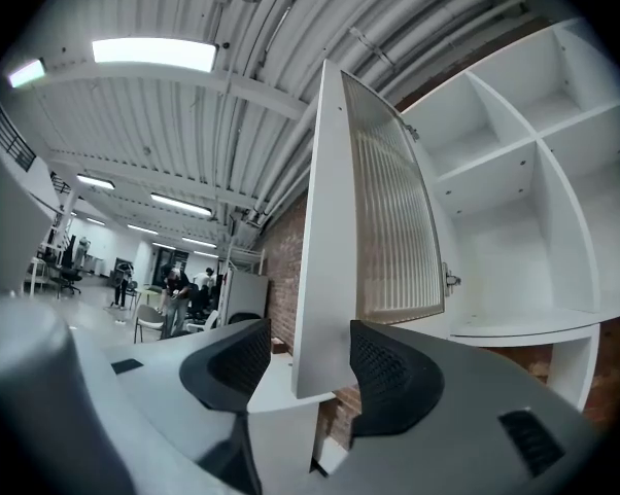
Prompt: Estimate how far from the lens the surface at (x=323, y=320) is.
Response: Estimated at 10.7 centimetres.

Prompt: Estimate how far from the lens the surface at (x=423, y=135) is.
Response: Estimated at 42.5 centimetres.

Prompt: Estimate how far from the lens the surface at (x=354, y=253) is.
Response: Estimated at 13.3 centimetres.

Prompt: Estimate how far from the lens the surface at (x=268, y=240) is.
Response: Estimated at 283.9 centimetres.

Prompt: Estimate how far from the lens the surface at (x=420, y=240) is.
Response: Estimated at 20.3 centimetres.

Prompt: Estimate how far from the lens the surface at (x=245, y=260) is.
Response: Estimated at 285.7 centimetres.

